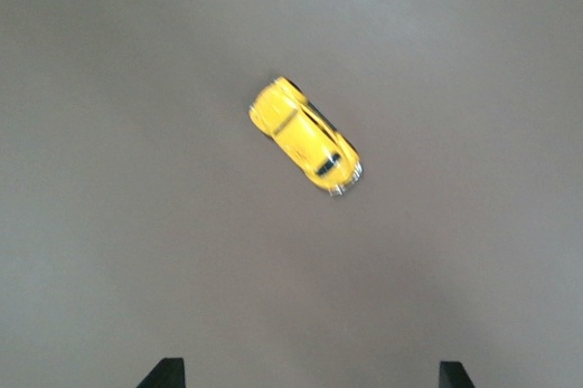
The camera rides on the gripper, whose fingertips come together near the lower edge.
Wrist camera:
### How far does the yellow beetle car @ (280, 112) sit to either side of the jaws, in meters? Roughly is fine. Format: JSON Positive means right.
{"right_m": -0.04}

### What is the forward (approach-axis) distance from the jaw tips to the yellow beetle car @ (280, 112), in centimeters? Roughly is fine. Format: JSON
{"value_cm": 21}

